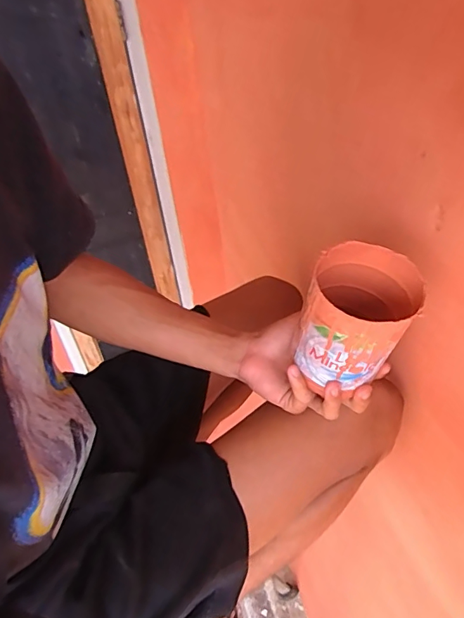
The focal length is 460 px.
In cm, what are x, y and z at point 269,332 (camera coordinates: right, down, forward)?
(3.9, 2.5, 48.9)

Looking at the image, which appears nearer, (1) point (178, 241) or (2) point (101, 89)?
(2) point (101, 89)

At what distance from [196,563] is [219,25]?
1041 mm

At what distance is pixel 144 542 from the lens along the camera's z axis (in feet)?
1.438

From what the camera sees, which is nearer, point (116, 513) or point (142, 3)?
point (116, 513)

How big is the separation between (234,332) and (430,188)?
0.774 ft

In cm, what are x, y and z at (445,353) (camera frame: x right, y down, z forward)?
(20.5, 4.2, 44.3)

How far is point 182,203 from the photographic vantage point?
55.53 inches

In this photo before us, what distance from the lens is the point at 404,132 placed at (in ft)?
1.374

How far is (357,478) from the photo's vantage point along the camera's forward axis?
489 millimetres

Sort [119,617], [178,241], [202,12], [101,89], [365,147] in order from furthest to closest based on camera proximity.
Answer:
1. [178,241]
2. [101,89]
3. [202,12]
4. [365,147]
5. [119,617]

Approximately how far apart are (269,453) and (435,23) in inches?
15.49

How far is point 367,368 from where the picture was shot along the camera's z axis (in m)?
0.395

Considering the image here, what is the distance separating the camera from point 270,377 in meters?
0.472

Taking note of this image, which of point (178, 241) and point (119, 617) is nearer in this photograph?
point (119, 617)

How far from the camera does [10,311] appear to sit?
1.101ft

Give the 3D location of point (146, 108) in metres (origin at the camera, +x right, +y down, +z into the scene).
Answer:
(-0.227, -0.535, 1.232)

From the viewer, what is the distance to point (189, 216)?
1418 mm

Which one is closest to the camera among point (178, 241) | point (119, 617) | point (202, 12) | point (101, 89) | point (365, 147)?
point (119, 617)

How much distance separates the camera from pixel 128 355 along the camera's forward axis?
653 mm

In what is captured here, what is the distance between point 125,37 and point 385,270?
1022 millimetres

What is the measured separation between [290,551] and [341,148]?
471 mm

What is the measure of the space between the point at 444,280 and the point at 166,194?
43.35 inches
